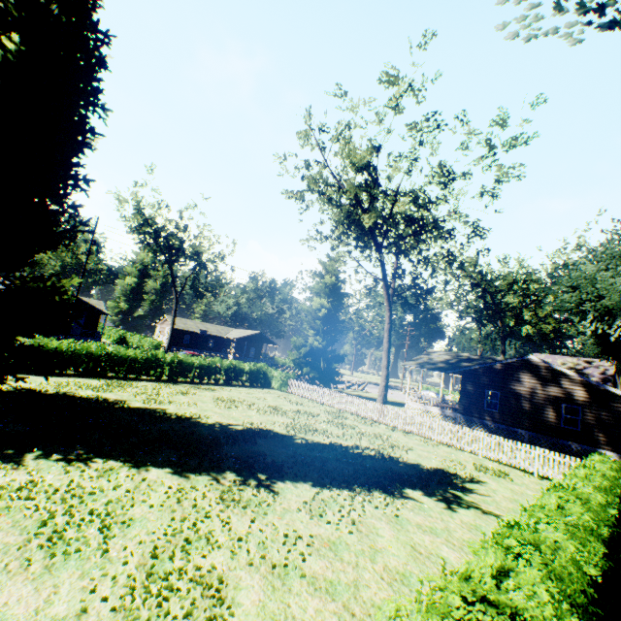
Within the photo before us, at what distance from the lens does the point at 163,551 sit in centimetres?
571

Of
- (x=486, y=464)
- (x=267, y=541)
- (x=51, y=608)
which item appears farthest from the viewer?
(x=486, y=464)

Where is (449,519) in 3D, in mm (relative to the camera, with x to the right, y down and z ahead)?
(4043, 6071, 9016)

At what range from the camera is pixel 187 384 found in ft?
80.5

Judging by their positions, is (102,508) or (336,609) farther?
(102,508)

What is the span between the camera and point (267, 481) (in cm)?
941

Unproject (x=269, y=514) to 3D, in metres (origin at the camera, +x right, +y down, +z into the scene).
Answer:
(-1.01, 5.01, 7.62)

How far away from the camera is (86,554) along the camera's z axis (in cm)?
536

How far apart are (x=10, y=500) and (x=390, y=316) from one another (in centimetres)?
2227

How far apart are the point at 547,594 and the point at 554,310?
143 ft

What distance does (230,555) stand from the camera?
589cm

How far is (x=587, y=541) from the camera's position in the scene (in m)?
5.24

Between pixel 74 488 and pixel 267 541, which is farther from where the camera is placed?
pixel 74 488

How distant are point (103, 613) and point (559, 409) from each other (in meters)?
27.5

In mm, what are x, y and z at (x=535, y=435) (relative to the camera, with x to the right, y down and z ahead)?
(16594, 9211, 22938)

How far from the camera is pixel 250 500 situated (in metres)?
8.11

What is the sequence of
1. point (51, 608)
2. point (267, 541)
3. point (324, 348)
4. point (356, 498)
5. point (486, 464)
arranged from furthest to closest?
point (324, 348) > point (486, 464) > point (356, 498) > point (267, 541) > point (51, 608)

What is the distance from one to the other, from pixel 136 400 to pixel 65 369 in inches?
304

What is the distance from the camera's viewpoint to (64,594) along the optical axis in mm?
4531

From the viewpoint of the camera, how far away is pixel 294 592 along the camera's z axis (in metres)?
5.30

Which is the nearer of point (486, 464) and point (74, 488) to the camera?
point (74, 488)

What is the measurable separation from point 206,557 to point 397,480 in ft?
25.5

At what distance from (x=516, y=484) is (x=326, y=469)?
28.6 feet
